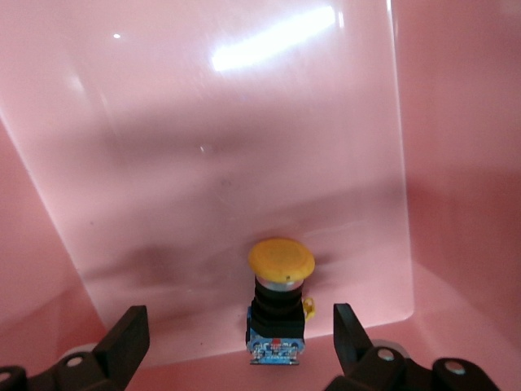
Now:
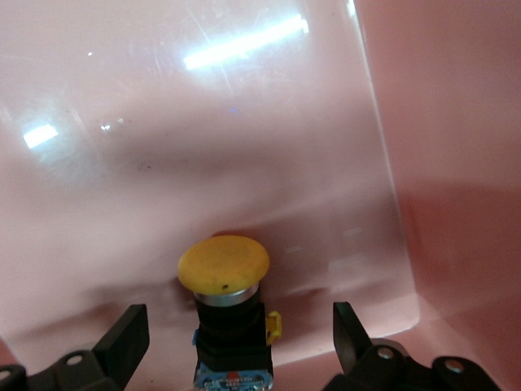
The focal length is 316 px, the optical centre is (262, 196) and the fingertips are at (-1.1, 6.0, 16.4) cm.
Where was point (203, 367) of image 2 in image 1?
[254, 333]
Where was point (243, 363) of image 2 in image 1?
[286, 333]
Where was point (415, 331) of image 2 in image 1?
[409, 323]
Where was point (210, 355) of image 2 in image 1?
[262, 325]
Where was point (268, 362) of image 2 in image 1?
[302, 334]
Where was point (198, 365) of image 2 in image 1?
[248, 331]
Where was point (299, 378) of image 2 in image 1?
[322, 348]
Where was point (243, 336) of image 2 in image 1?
[289, 314]
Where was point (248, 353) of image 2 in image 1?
[291, 326]
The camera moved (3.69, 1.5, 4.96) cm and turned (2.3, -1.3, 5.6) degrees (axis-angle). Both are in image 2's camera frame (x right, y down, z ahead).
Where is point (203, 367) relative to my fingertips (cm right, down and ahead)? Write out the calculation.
Same point in image 1: (254, 333)
Lens distortion: small
Without the rotation = (254, 333) rotated by (-2.3, 1.3, -5.6) degrees = (275, 348)
Parallax in x = 275 - 203 = 72 px
Pixels from centre = 275 - 262 = 13 px
Depth = (focal length * move right - pixels from centre * move ahead) / parallax = (316 * 3.69 - 13 * 4.96) / 72 = (1166.04 - 64.48) / 72 = 1101.56 / 72 = 15.3 cm
Right of the camera = (x - centre x) * depth / focal length = (203 - 262) * 15.3 / 316 = -2.9 cm
Down from the camera = (y - centre y) * depth / focal length = (367 - 196) * 15.3 / 316 = 8.3 cm
Offset = (right, down, depth) - fingertips = (-2.9, 8.3, 15.3) - (-1.1, 6.0, 16.4) = (-1.8, 2.3, -1.1) cm
Between the fingers? no
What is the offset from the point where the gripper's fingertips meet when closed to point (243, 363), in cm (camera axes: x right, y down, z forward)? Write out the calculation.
Same point in image 1: (286, 333)
Lens distortion: small
Without the rotation = (286, 333) rotated by (-2.3, 1.3, -5.6) degrees = (308, 345)
Parallax in x = 308 - 243 = 65 px
Pixels from centre = 308 - 262 = 46 px
Depth = (focal length * move right - pixels from centre * move ahead) / parallax = (316 * 3.69 - 46 * 4.96) / 65 = (1166.04 - 228.16) / 65 = 937.88 / 65 = 14.4 cm
Right of the camera = (x - centre x) * depth / focal length = (243 - 262) * 14.4 / 316 = -0.9 cm
Down from the camera = (y - centre y) * depth / focal length = (363 - 196) * 14.4 / 316 = 7.6 cm
Offset = (right, down, depth) - fingertips = (-0.9, 7.6, 14.4) - (-1.1, 6.0, 16.4) = (0.2, 1.6, -2.0) cm
Between the fingers? maybe
